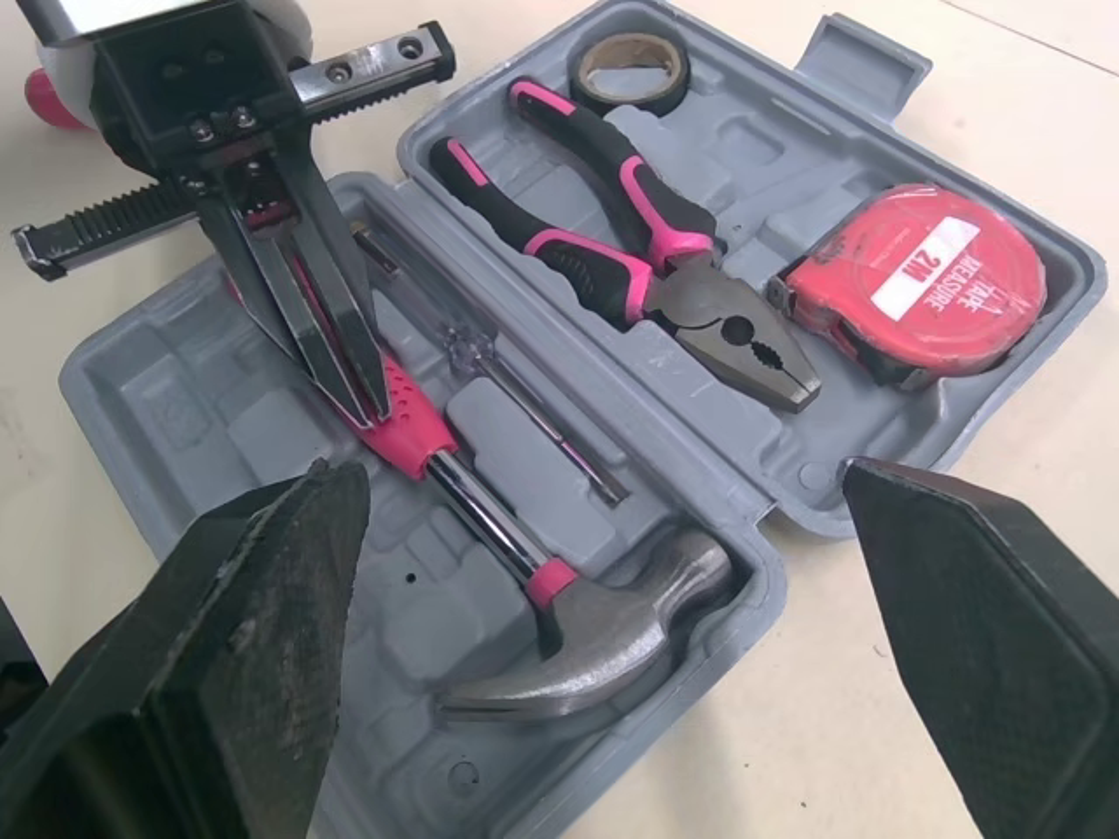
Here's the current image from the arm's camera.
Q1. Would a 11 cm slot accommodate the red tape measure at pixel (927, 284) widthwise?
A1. yes

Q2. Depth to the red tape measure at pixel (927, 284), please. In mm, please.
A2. 184 mm

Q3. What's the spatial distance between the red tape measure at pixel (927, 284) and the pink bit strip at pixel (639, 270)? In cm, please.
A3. 7.8 cm

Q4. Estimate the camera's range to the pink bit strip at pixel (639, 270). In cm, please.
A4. 20.3 cm

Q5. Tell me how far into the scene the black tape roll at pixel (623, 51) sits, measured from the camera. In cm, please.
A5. 25.6 cm

